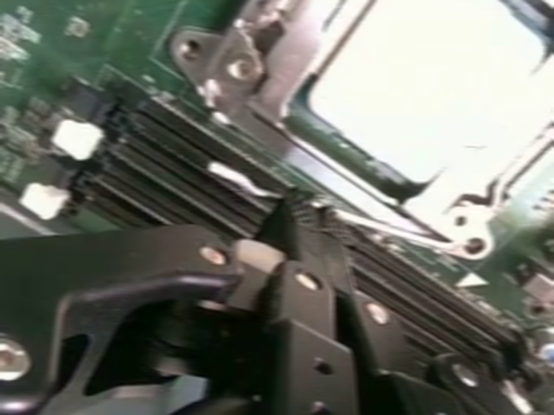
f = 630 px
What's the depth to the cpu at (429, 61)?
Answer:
Roughly 14.8 cm.
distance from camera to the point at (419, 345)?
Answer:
Roughly 19.7 cm.
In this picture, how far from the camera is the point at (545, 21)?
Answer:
Roughly 14.7 cm.
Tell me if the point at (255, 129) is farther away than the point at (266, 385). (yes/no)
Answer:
Yes.
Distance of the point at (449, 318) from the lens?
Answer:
Roughly 19.1 cm.
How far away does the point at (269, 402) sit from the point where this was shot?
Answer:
Roughly 8.0 cm.
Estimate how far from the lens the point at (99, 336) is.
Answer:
Roughly 9.1 cm.
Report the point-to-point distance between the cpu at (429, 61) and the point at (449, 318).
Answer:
Roughly 8.2 cm.
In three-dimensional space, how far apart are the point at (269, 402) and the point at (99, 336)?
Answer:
Roughly 2.8 cm.
